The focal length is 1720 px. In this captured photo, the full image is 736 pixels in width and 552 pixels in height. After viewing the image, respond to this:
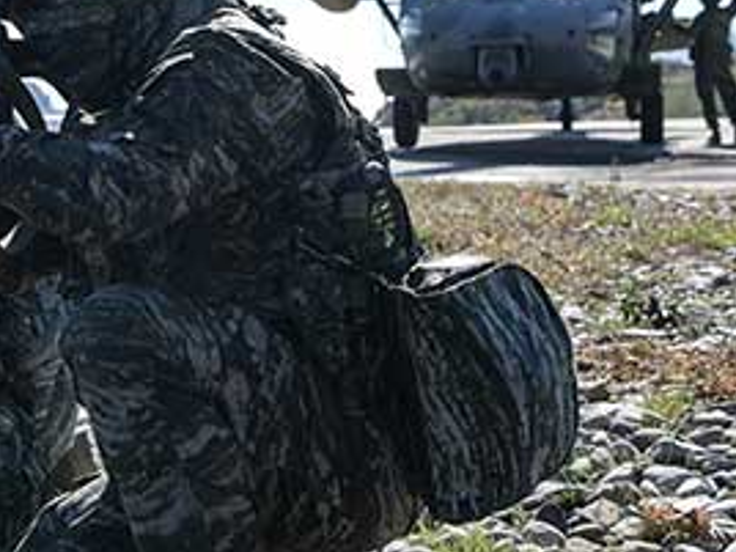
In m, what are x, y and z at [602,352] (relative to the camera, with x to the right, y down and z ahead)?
(0.85, 0.28, 6.44)

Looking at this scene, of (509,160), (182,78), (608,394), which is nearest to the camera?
(182,78)

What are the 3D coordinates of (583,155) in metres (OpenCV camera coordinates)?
(2.12, -1.20, 17.30)

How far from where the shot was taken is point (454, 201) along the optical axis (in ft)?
39.7

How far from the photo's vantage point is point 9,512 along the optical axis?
382cm

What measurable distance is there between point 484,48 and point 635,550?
522 inches

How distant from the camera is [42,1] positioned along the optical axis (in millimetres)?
3349

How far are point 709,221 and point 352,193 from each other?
7.45 meters

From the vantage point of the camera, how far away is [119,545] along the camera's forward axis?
11.2ft

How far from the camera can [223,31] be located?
2.97 metres

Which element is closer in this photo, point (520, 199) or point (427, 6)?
point (520, 199)

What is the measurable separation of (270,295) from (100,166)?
47 centimetres

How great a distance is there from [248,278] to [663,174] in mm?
11477

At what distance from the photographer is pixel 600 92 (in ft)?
59.2

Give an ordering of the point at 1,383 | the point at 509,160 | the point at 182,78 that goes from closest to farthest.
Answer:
the point at 182,78 < the point at 1,383 < the point at 509,160

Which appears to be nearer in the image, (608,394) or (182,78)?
(182,78)

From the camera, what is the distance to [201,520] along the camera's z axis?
9.60 feet

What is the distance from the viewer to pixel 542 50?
55.2ft

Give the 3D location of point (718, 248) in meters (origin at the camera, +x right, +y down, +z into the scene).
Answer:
(1.82, -0.15, 9.29)

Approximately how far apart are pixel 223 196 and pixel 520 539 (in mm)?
1440

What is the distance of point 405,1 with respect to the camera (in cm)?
1790

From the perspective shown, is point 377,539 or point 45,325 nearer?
point 377,539

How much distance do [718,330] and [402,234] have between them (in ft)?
12.7
